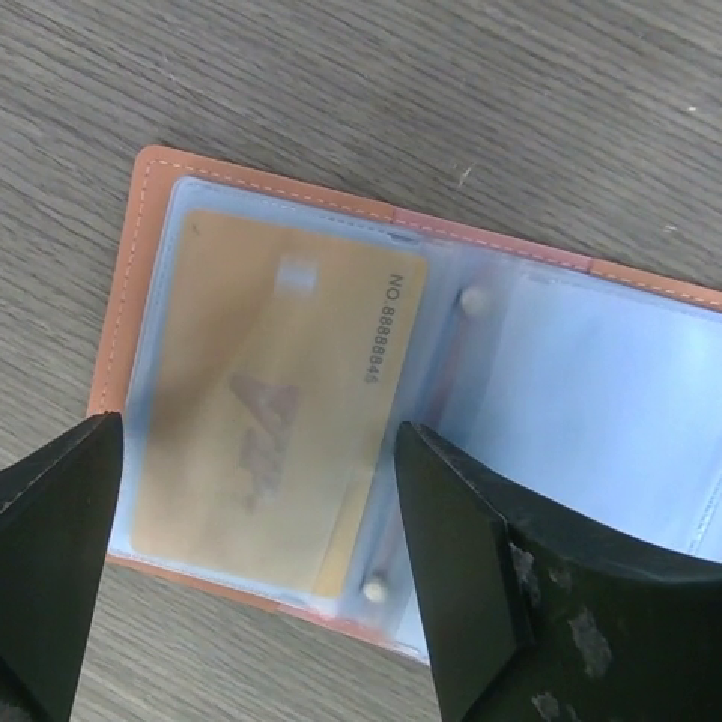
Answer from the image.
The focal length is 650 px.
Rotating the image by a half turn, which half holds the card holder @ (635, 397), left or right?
left
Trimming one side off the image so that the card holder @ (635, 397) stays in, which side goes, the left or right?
left
